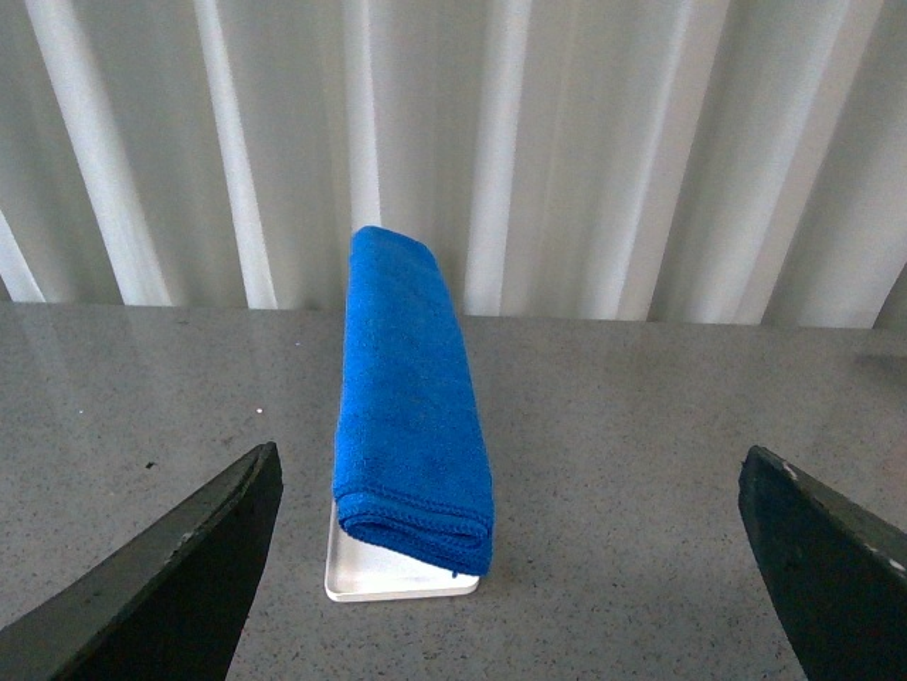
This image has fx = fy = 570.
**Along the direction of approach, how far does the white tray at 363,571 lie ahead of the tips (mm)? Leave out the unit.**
187

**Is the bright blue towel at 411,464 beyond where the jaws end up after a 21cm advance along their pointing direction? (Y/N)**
N

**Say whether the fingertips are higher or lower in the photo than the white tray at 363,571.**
higher

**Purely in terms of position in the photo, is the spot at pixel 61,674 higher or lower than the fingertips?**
lower

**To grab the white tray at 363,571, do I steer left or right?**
left

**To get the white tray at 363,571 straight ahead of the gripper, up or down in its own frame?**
down

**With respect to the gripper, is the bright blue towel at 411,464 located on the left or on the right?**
left

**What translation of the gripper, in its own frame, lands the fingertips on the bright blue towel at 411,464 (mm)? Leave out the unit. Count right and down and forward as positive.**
-31, 140, 159

